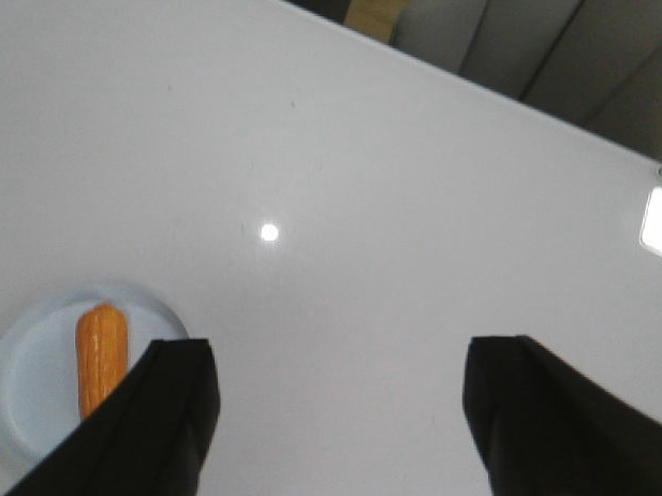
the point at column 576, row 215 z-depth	27 in
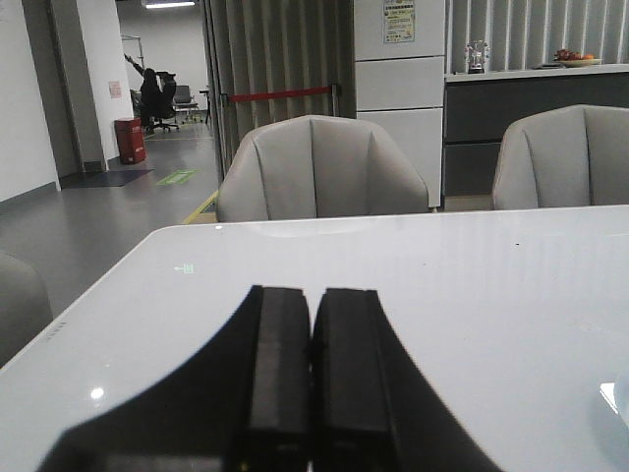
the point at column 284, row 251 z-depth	30 in
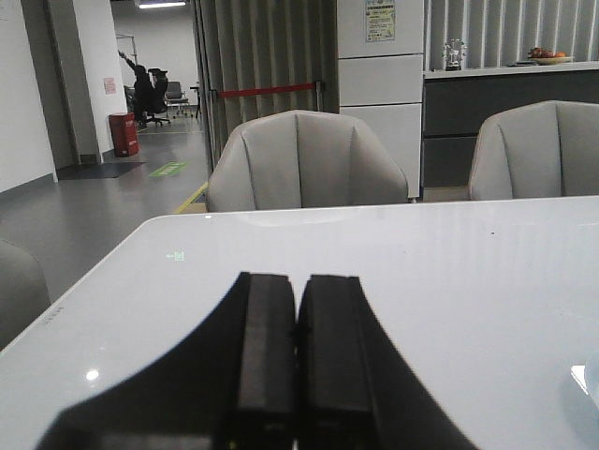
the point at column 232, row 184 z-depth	44 in
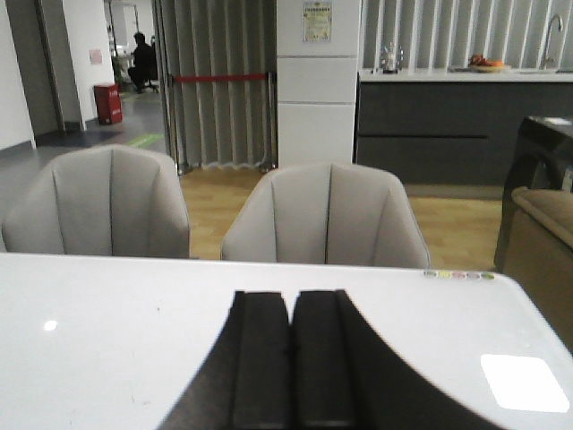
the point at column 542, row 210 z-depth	59 in
